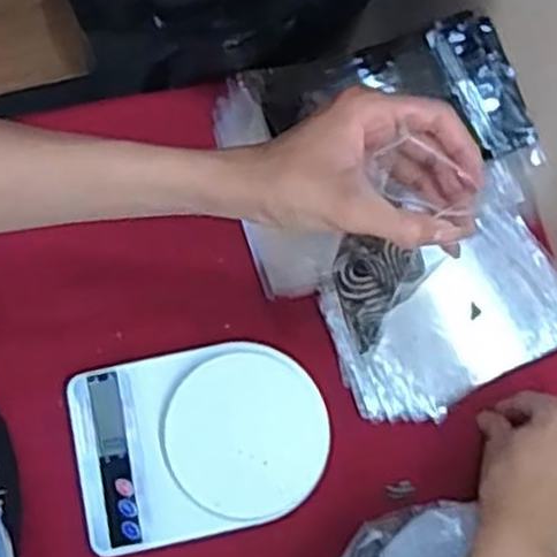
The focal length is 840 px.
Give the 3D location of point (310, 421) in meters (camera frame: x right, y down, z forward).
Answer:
(0.022, 0.102, 0.623)

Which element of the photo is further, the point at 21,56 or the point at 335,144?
the point at 21,56

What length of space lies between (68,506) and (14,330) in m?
0.138

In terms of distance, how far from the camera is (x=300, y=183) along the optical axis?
45.1 cm

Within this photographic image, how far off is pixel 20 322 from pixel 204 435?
0.170 m

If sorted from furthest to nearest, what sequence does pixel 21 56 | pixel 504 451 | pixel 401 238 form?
pixel 21 56
pixel 504 451
pixel 401 238

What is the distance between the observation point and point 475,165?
0.478 m

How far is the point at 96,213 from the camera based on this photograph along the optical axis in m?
0.480

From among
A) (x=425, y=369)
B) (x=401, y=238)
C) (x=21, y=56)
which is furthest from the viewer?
(x=21, y=56)

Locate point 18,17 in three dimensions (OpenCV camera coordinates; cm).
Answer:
(-29.8, -29.9, 91.8)

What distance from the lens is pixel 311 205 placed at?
1.482 feet

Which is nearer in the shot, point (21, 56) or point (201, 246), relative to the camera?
point (201, 246)

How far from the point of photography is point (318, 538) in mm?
645

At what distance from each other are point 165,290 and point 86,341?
0.237 ft

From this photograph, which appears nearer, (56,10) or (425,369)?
(425,369)

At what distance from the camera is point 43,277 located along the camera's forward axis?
65.6cm

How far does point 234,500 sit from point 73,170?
10.99 inches

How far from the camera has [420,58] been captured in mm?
699

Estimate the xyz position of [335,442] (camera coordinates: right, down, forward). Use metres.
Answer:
(0.042, 0.124, 0.662)

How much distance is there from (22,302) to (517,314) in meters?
0.386

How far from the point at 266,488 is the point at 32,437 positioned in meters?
0.179

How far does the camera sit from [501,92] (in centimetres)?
69.4

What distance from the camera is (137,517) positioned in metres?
0.614
